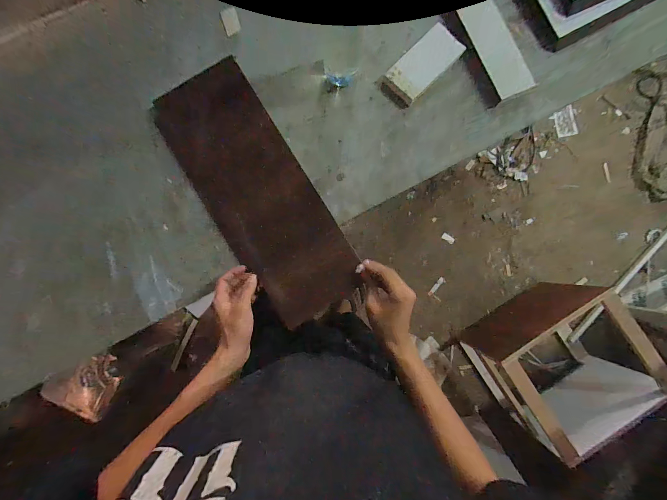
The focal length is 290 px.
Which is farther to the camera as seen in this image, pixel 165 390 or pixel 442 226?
pixel 442 226

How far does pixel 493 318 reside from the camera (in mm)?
1337

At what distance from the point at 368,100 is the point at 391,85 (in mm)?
45

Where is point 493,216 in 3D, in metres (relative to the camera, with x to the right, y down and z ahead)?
(0.730, -0.154, 1.319)

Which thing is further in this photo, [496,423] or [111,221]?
[496,423]

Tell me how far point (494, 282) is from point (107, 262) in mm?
1411

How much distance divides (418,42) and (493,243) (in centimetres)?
105.0

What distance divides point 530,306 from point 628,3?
3.505ft

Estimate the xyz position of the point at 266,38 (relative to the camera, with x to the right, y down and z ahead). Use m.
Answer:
(-0.124, -0.393, 0.535)

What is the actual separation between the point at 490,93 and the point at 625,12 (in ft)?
0.91

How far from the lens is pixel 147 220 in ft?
1.70

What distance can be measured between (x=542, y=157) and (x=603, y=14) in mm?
863

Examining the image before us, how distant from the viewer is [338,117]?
1.724ft

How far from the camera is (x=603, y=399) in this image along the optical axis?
1.20 metres

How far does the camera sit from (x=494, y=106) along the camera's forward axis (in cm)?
51.3

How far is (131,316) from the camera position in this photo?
507 mm

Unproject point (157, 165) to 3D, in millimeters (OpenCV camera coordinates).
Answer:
(-323, -155, 529)

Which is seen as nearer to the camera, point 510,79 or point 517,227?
point 510,79

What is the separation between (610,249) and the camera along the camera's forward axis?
3.931 ft

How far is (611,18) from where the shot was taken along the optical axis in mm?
509

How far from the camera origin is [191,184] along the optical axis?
1.720 feet
